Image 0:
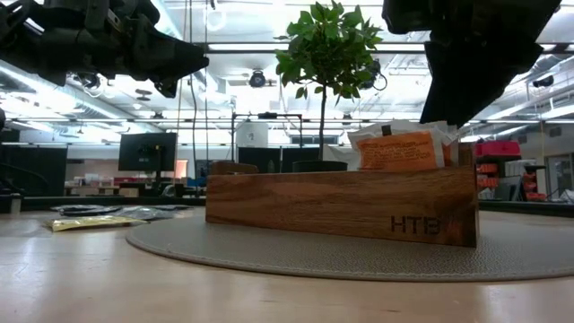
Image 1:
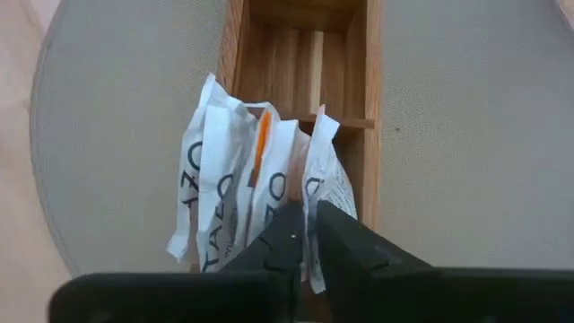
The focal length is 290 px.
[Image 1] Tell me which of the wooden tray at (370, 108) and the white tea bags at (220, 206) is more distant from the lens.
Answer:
Given the wooden tray at (370, 108) and the white tea bags at (220, 206), the farther one from the lens is the wooden tray.
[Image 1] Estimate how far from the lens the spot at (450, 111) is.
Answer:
The distance between the lens and the spot at (450, 111) is 7.7 in.
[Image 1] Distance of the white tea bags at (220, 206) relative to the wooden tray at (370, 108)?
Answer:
The real-world distance between the wooden tray at (370, 108) and the white tea bags at (220, 206) is approximately 3.3 in.
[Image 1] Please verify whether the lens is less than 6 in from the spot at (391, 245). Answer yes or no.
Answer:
yes
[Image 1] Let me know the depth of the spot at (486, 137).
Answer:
The spot at (486, 137) sits 7.6 in from the camera.
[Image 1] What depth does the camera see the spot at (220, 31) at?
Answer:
The spot at (220, 31) is at a depth of 7.5 in.
